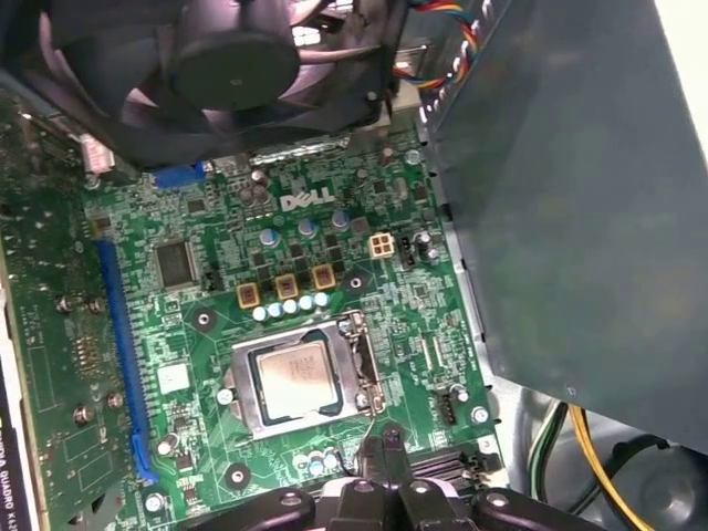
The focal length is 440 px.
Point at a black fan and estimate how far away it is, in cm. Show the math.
Position in the image: (175, 82)
Endpoints: (25, 83), (388, 83)
Span in the image = 388 - 25 = 363 px
Physical span ~ 10.1 cm
Depth = focal length * physical span / span in the image = 440 * 10.1 / 363 = 12.2 cm
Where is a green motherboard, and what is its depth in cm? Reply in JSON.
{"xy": [293, 321], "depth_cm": 21.2}
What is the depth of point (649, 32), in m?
0.086
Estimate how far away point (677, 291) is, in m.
0.094
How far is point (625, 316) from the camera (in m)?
0.113
